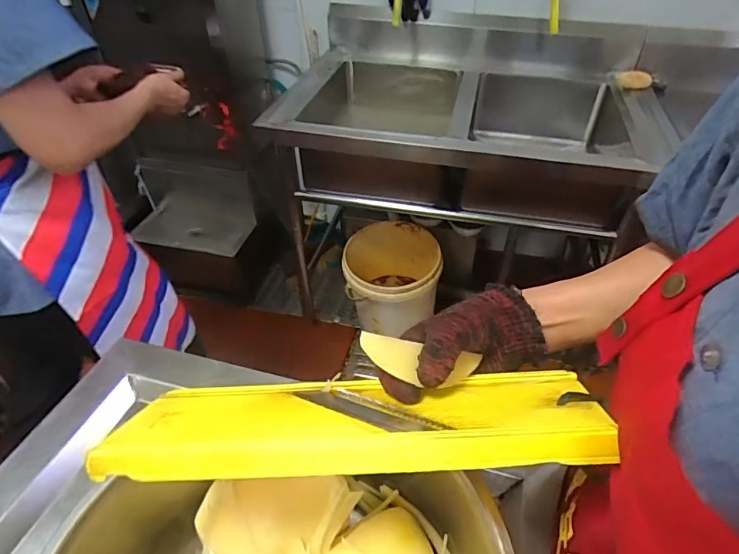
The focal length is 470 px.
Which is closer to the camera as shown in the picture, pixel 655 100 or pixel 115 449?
pixel 115 449

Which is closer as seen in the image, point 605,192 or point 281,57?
point 605,192

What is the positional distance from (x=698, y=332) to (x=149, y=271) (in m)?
0.901

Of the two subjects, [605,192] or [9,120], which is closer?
[9,120]

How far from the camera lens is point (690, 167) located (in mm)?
322

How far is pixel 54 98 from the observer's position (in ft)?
1.962

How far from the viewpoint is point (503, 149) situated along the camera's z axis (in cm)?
116.3

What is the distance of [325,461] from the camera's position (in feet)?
0.974

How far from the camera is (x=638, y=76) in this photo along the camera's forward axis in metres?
1.395

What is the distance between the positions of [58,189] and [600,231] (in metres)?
1.231

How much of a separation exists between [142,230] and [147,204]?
397 millimetres

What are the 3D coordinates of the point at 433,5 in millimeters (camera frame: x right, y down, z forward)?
(229, -960, 1640)

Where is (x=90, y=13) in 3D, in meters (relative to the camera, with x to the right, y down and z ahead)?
(-0.855, -0.813, 1.484)

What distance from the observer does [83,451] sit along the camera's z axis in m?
0.536

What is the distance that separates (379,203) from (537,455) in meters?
1.188

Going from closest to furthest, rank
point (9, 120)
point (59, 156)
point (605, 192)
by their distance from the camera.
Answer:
point (9, 120) < point (59, 156) < point (605, 192)

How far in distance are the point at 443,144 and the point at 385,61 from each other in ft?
2.681

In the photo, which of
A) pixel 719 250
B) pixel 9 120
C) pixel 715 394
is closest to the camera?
pixel 715 394

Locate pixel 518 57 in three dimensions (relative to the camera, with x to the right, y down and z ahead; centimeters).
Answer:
(50.1, -73.7, 154.4)

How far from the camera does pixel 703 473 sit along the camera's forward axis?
0.656ft

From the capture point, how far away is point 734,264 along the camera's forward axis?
0.698 ft

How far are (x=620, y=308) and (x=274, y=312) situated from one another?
5.483ft

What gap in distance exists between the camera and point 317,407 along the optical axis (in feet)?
1.157
